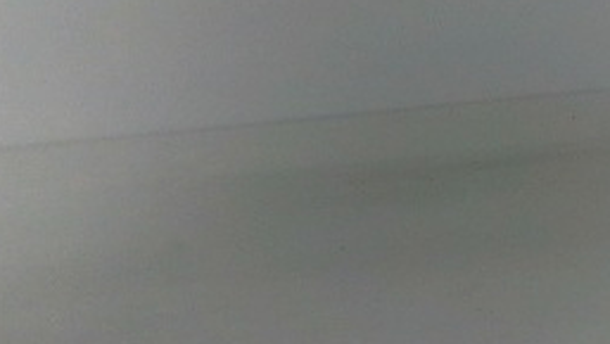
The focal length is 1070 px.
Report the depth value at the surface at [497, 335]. About 43.4 centimeters.
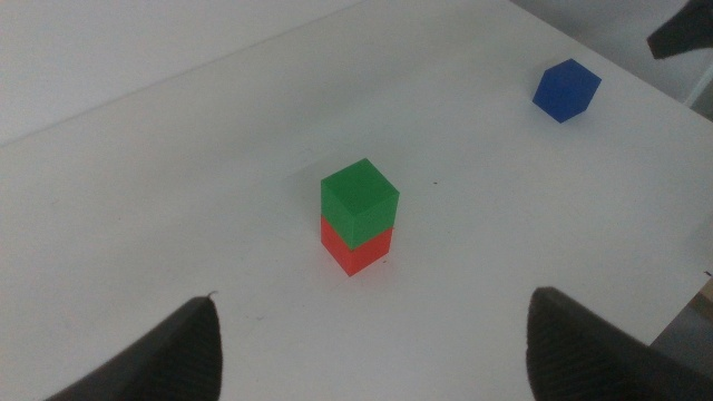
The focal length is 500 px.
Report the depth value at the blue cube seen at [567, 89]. About 61.0 centimeters.
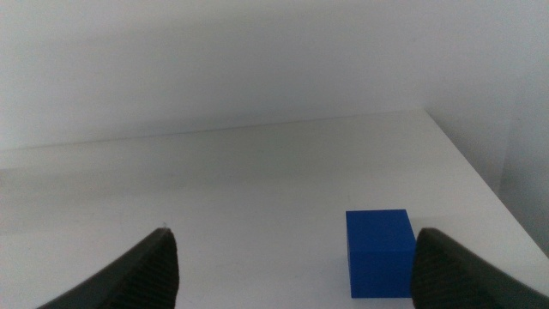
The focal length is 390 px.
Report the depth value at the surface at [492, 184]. About 71.7 centimeters.
